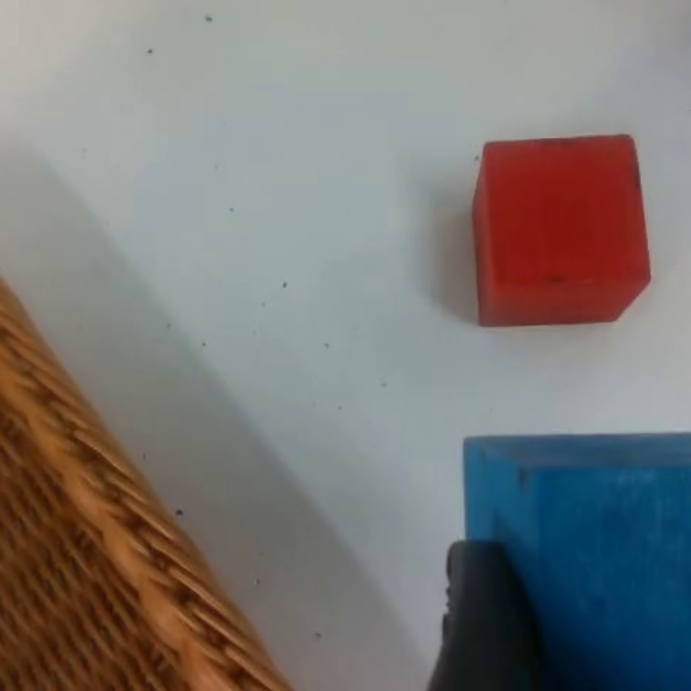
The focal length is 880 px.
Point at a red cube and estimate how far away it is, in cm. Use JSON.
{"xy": [557, 229], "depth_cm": 27.5}
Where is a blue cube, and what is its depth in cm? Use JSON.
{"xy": [649, 553], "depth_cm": 9.2}
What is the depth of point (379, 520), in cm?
30.8
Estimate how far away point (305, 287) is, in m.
0.329
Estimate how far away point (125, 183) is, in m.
0.344
